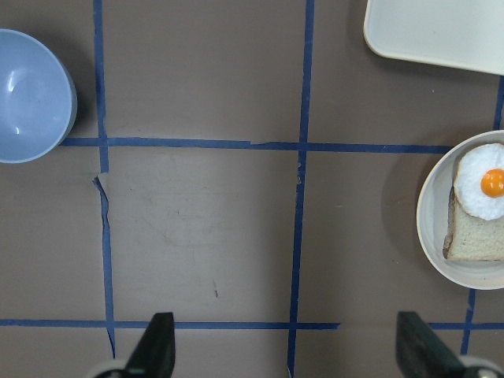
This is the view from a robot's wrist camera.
lateral correction for the fried egg	Right 9.9 inches
forward distance from fingertips along the approach axis to the fried egg	11.1 inches
Up/down to aim the fingers at the fried egg (camera frame)	Up
